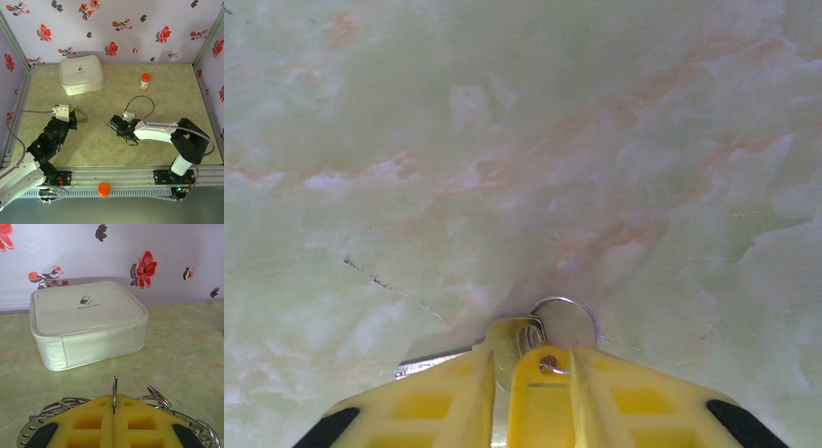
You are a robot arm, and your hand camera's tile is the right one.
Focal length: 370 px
how far ahead of the gripper tips is the key at (503,338) along its axis
I need it in millimeters. Return JSON.
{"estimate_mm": 24}
How far to the left or right of where the gripper is pointing is the key at (503,338) in millimeters? Return JSON. Positive means right.
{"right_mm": -9}
